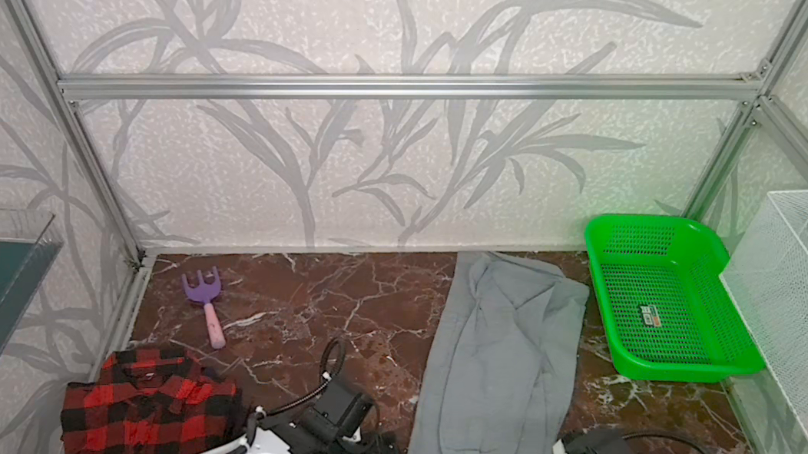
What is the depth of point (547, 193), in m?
1.189
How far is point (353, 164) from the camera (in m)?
1.123
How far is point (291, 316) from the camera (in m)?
1.142
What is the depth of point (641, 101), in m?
1.020
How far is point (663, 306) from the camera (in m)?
1.146
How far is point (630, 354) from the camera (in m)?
0.963
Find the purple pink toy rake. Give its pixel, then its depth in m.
(204, 292), 1.175 m
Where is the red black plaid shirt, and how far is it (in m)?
(163, 398), 0.927 m
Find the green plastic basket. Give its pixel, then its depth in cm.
(670, 309), 114.4 cm
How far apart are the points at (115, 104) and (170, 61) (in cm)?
13.9
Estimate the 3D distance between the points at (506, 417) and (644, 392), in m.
0.267
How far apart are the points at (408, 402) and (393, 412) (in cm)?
3.4
